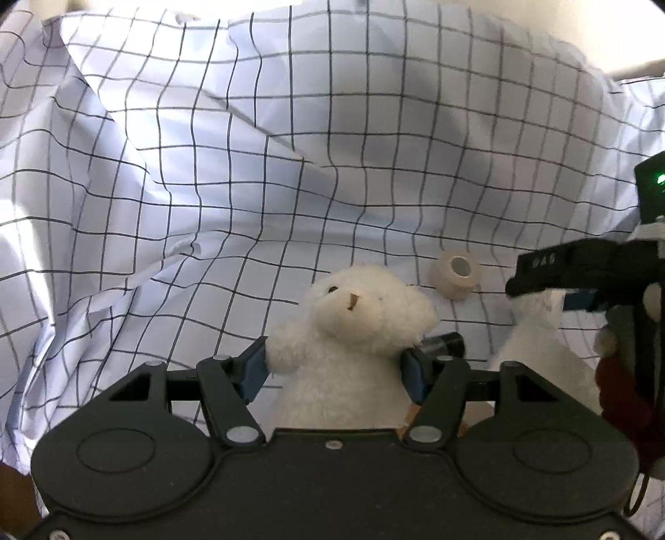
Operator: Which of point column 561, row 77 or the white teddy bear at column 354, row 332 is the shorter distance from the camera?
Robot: The white teddy bear at column 354, row 332
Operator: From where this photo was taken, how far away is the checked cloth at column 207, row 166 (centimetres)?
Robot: About 26.1 cm
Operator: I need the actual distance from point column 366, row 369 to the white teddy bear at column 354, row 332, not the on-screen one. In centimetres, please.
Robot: About 1.6 cm
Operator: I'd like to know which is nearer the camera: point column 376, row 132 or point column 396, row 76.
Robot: Point column 396, row 76
